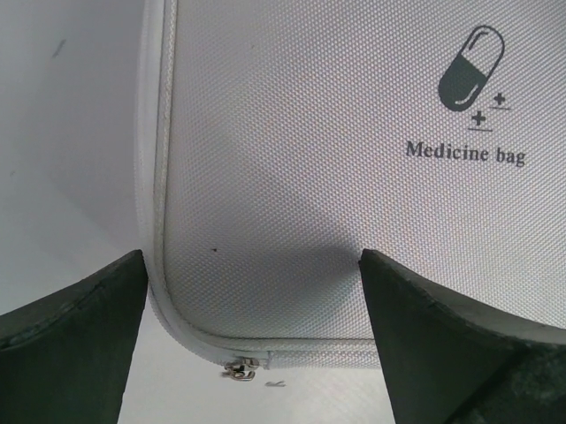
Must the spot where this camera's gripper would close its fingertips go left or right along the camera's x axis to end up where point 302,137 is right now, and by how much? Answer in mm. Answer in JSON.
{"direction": "right", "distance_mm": 18}

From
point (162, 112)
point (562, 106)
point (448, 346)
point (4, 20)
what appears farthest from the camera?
point (4, 20)

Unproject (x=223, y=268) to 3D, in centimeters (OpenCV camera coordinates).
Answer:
(-2.3, 2.2, 14.6)

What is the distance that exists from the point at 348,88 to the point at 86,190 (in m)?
0.17

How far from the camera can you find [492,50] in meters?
0.16

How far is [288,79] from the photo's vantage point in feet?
0.48

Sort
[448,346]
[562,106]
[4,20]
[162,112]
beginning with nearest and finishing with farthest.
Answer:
[448,346], [162,112], [562,106], [4,20]

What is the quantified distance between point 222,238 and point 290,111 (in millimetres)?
55

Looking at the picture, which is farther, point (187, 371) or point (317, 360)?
point (187, 371)

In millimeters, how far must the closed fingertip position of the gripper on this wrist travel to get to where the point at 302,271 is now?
19

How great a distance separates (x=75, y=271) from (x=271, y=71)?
16.8 cm

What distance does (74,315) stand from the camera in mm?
86

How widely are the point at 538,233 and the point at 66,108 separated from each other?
25.4cm

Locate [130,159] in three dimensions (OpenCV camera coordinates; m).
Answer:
(-0.093, -0.032, 0.228)

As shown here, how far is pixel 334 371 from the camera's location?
0.25m

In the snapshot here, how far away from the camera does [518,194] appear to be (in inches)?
6.47

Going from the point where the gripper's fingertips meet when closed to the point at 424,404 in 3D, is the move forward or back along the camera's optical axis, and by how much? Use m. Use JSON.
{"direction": "back", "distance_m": 0.052}

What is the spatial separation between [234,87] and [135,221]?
0.12m

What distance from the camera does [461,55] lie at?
155 millimetres

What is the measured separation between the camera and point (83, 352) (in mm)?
91

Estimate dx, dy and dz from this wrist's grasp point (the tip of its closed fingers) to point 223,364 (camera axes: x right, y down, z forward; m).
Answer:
(-0.013, 0.043, 0.003)

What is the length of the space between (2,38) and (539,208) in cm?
29.8

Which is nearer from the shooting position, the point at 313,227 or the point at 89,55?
the point at 313,227

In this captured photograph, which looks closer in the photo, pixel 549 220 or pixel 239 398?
pixel 549 220

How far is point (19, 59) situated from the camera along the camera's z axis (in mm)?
217

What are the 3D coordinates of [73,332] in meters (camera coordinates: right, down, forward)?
(-0.049, 0.028, 0.086)

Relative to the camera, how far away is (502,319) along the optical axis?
83mm
